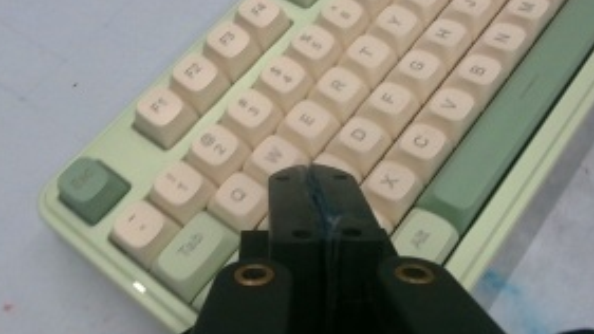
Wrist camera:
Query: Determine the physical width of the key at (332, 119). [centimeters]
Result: 1.6 centimeters
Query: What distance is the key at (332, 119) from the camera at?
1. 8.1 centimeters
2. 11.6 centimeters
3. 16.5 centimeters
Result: 3.
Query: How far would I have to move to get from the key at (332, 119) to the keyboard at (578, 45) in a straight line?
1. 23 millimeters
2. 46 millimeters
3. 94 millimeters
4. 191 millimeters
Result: 3.
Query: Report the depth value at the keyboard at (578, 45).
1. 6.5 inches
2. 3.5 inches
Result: 1.
